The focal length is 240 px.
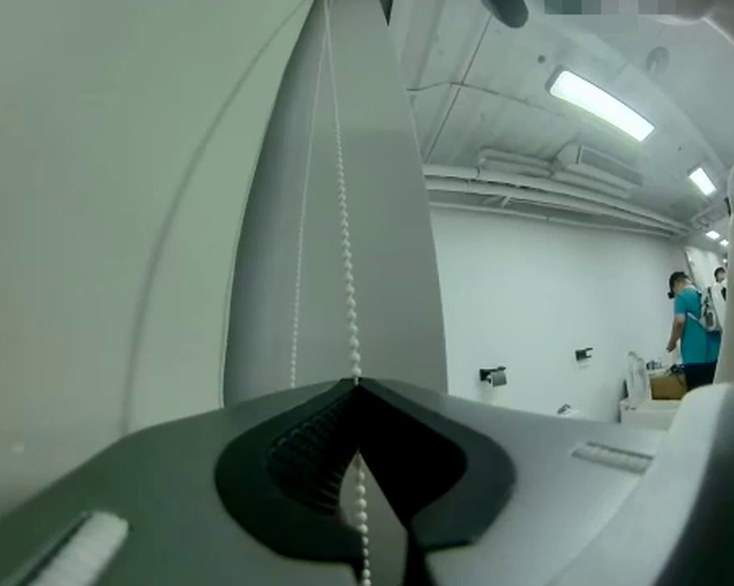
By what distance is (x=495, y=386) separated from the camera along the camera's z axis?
1.907 meters

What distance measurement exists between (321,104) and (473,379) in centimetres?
219.0

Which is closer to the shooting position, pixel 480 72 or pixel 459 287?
pixel 480 72

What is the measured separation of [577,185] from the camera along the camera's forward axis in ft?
6.396

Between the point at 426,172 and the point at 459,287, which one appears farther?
the point at 459,287

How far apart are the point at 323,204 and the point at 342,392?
22.7cm

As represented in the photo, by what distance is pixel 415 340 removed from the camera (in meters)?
0.243

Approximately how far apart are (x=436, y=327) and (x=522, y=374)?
2.357 meters

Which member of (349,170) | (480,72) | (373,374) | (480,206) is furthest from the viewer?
(480,206)

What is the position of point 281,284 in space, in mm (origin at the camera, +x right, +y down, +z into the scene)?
(-88, -8, 244)

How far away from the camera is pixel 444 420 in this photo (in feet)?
0.237

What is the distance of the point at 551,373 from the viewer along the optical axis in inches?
81.40

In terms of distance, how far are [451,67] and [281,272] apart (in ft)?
5.914

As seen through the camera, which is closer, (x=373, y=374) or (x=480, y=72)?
(x=373, y=374)

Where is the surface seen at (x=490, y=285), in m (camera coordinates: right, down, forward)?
(1.154, -0.051, 2.166)

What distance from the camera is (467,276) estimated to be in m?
2.155

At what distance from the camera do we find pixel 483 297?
2134 millimetres

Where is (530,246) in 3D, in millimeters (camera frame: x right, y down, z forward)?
(1758, -457, 2319)

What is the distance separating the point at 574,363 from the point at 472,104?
2.648 meters

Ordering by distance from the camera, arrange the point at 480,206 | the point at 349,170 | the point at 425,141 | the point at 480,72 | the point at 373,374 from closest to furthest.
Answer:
1. the point at 373,374
2. the point at 349,170
3. the point at 480,72
4. the point at 425,141
5. the point at 480,206

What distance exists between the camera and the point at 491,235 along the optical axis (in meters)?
2.279

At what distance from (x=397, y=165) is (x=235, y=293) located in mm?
252

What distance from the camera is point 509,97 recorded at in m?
1.322
